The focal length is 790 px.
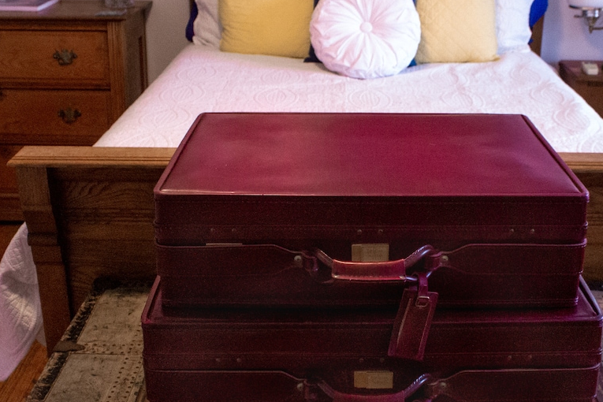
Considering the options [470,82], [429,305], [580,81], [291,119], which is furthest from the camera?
[580,81]

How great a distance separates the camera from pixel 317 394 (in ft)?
3.83

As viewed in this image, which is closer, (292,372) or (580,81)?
(292,372)

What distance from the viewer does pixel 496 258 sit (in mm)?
1122

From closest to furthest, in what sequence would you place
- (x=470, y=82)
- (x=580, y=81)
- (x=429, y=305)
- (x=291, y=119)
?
(x=429, y=305)
(x=291, y=119)
(x=470, y=82)
(x=580, y=81)

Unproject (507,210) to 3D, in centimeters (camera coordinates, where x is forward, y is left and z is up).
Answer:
(110, -29, -1)

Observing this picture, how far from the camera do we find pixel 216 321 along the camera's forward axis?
115 centimetres

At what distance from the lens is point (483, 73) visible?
2.43 meters

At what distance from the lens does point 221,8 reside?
2741 millimetres

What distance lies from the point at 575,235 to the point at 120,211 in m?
0.92

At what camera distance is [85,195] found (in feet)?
5.34

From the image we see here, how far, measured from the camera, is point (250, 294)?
1.16 m

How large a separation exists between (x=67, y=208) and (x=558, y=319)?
1002mm

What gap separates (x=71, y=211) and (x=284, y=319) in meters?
0.68

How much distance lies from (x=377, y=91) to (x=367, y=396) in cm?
128

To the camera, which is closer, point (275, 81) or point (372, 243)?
point (372, 243)

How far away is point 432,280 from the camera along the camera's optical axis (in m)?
1.14

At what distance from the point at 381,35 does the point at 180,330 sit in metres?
1.50

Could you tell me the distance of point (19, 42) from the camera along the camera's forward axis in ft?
9.53

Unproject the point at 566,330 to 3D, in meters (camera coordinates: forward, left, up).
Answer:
(1.13, -0.39, -0.19)

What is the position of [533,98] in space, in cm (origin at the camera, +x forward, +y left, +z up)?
(218, -65, 29)

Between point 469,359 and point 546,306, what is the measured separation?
141 mm

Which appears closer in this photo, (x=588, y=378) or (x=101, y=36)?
(x=588, y=378)
